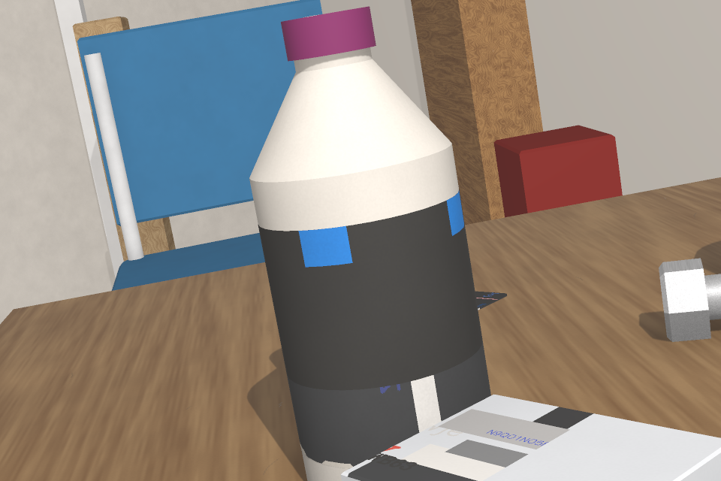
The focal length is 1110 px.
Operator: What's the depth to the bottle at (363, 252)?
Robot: 13.8 inches.
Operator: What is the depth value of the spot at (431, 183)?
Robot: 14.0 inches.
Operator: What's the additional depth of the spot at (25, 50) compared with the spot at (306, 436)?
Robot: 106.9 inches.
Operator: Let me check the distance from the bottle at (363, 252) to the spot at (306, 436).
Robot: 2.9 inches.
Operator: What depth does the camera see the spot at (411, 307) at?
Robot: 14.0 inches.
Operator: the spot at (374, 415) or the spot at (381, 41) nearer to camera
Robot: The spot at (374, 415).
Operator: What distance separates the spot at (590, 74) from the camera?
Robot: 139.4 inches.
